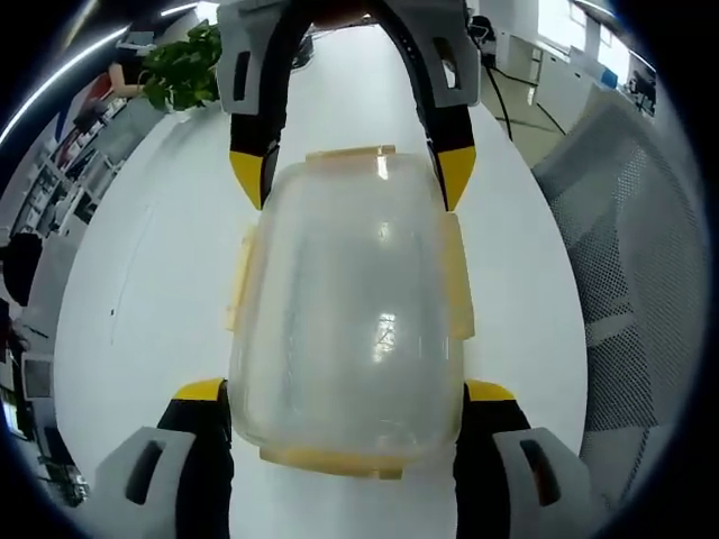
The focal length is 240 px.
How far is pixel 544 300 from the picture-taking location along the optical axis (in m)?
0.151

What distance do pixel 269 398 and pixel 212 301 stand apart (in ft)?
0.478

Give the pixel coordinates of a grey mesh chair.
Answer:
[630,270]

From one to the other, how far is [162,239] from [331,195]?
28.9 centimetres

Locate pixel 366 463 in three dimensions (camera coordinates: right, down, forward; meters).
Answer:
(0.005, 0.081, 0.076)

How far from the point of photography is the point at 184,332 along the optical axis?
19.1 centimetres

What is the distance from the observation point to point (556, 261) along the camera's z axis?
161 millimetres

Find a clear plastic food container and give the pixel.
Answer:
(347, 304)

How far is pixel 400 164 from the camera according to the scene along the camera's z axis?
0.146 metres

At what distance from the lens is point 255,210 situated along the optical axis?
0.238m

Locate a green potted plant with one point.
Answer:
[184, 62]

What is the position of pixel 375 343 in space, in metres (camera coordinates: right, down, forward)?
(0.009, 0.031, 0.102)

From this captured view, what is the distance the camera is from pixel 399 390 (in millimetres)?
91

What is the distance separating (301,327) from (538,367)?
0.175 meters

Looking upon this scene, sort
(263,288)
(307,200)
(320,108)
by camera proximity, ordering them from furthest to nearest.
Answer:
(320,108), (307,200), (263,288)

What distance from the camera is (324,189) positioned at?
14.6cm

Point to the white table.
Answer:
[147,292]

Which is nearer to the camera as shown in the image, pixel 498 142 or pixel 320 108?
pixel 498 142

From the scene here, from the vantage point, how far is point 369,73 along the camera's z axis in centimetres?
37.4

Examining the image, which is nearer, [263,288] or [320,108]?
[263,288]

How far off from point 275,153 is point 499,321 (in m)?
0.192
